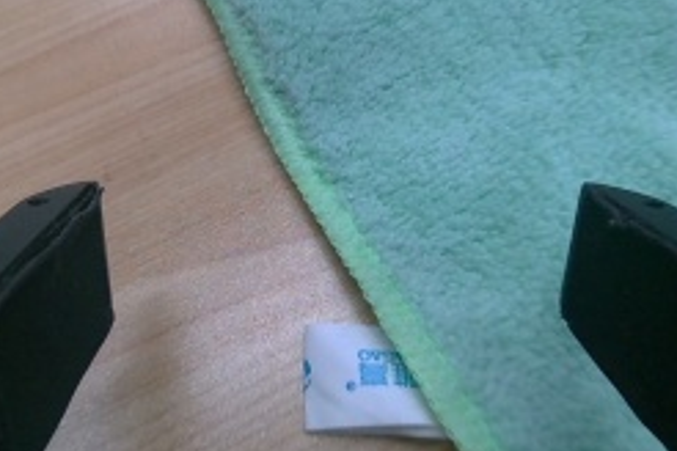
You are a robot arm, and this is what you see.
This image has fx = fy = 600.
**Should a planner that only sees the left half of the picture be able to grasp the green microfibre cloth at column 507, row 48? Answer in JSON.**
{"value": "no"}

**Suppose the image is cut in two down the middle and only the left piece is saved. Is the part of the green microfibre cloth at column 507, row 48 in the saved piece? Answer in JSON.**
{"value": "no"}

